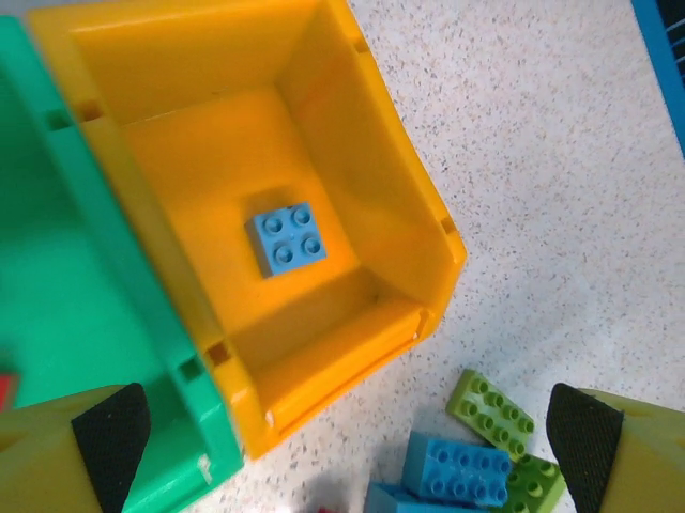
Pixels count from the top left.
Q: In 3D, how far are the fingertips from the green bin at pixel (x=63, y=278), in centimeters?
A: Roughly 15.9 centimeters.
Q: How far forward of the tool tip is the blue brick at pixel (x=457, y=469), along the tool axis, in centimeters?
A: Estimated 9.3 centimeters.
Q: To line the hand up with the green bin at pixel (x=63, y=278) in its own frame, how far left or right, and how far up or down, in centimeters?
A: Aligning the claw with the green bin at pixel (x=63, y=278) in the gripper frame takes 12.9 centimeters left and 2.1 centimeters down.
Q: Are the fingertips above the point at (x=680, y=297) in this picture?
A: No.
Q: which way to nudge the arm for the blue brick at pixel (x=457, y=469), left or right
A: Right, that's it.
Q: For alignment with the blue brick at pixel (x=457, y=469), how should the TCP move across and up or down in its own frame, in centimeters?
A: It's 6.4 centimeters right and 14.9 centimeters down in the gripper's frame.
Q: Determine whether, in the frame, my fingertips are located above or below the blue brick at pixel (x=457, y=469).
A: The fingertips appear above the blue brick at pixel (x=457, y=469) in the frame.
